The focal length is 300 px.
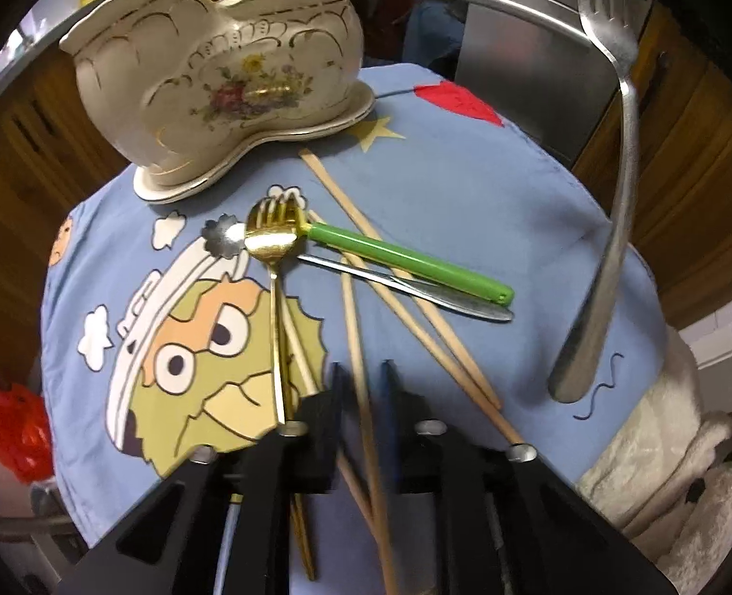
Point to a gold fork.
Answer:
(273,251)

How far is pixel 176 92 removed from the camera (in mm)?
94

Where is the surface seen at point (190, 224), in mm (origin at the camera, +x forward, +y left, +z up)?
(162, 113, 47)

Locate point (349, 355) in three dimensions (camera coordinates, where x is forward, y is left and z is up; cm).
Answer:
(13.2, 0.7, -2.6)

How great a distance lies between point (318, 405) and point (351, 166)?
0.146m

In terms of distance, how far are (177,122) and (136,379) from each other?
14.0 cm

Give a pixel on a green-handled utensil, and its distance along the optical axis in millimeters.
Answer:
[411, 261], 140 millimeters

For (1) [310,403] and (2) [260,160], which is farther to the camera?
(2) [260,160]

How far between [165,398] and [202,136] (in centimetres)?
14.3

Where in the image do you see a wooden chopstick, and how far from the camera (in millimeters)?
(358, 347), 133 millimeters

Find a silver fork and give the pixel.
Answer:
(621, 234)

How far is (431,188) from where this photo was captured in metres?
0.169

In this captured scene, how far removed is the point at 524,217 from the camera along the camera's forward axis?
161mm

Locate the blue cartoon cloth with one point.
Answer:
(483, 184)

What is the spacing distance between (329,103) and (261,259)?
106mm

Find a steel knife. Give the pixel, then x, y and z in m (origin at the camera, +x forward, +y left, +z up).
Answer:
(411, 287), at (0.142, -0.022, 0.005)

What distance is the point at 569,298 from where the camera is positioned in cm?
14.0

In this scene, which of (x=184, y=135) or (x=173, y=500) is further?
(x=184, y=135)

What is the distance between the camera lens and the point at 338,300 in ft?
0.467

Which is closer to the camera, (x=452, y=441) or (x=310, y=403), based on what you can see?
(x=452, y=441)

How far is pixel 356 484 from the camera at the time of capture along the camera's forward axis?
0.108 m

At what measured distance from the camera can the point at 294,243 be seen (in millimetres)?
142

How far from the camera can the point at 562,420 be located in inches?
4.54
